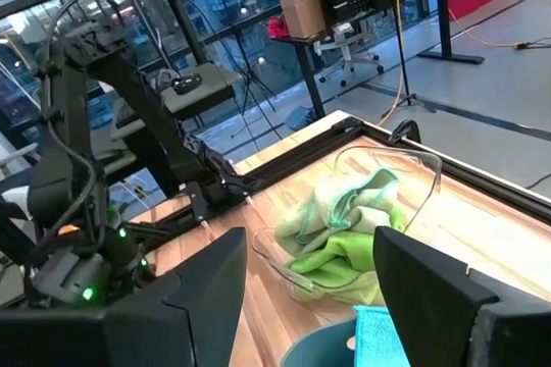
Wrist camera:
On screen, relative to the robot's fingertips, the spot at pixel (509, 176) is higher.
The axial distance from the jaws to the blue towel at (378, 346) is 0.112 metres.
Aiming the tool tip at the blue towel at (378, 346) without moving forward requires 0.067 metres right and 0.166 metres down.
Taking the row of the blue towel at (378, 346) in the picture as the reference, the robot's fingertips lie above it.
